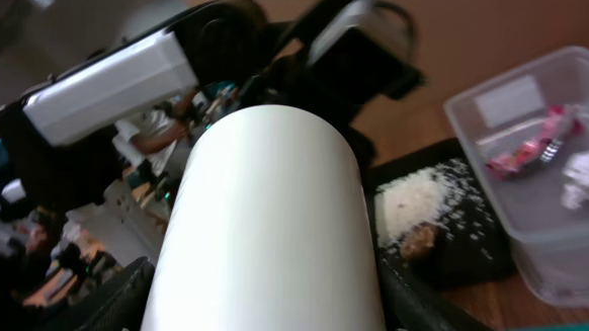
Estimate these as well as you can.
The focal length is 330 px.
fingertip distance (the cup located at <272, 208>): 1 in
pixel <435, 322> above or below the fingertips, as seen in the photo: below
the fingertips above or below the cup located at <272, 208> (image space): below
